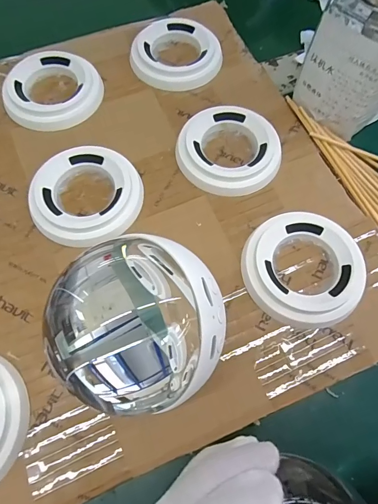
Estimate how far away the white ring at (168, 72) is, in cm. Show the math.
Edges: (129, 56), (222, 56)
Real span ~ 7.5 cm
Span in the image = 222 - 129 = 93 px
Focal length ~ 360 px
Depth = focal length * real span / span in the image = 360 * 7.5 / 93 = 29.0 cm
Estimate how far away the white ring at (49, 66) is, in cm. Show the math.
Edges: (1, 91), (104, 91)
Real span ~ 7.7 cm
Span in the image = 104 - 1 = 103 px
Depth = focal length * real span / span in the image = 360 * 7.7 / 103 = 26.9 cm
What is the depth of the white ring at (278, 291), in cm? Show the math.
Edges: (241, 270), (366, 270)
Real span ~ 7.5 cm
Span in the image = 366 - 241 = 125 px
Depth = focal length * real span / span in the image = 360 * 7.5 / 125 = 21.6 cm
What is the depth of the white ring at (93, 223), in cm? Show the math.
Edges: (27, 196), (143, 196)
Real span ~ 7.5 cm
Span in the image = 143 - 27 = 116 px
Depth = focal length * real span / span in the image = 360 * 7.5 / 116 = 23.3 cm
